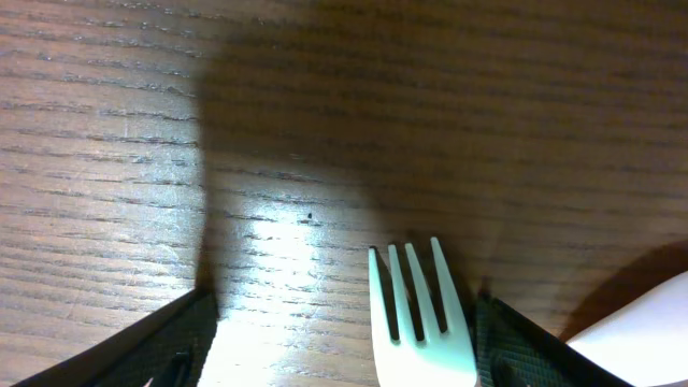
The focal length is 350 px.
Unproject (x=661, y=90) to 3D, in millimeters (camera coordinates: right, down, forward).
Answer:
(64, -20, 69)

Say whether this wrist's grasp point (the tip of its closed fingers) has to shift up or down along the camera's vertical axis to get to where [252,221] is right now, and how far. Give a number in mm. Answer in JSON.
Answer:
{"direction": "up", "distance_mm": 28}

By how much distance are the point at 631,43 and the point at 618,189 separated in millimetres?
32

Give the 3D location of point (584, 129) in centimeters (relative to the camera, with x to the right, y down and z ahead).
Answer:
(5.1, -1.3, 7.3)

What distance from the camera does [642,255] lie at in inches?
3.40

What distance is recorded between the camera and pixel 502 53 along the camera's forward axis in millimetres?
67

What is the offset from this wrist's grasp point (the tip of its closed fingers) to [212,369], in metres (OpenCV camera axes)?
(-0.040, 0.021, 0.014)

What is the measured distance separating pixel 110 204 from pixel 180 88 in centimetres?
3.5

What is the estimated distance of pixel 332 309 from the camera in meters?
0.10

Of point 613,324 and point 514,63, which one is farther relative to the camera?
point 613,324

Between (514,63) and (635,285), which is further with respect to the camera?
(635,285)

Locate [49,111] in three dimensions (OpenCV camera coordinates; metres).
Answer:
(-0.062, -0.017, 0.074)

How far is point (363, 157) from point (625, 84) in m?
0.05

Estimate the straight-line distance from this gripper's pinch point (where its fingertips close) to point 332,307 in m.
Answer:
0.004

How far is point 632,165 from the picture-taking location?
0.250 feet

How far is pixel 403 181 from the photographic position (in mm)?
79

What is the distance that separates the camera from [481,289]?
92 millimetres

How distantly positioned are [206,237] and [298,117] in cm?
3.9

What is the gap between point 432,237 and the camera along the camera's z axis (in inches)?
3.35

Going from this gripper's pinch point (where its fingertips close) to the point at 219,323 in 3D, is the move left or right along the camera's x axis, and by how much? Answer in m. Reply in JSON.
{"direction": "left", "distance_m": 0.035}

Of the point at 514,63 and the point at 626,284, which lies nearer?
the point at 514,63

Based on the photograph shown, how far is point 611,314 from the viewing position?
0.09m

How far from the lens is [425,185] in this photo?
0.08m

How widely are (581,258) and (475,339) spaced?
34 millimetres

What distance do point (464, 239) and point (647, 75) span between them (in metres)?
0.05
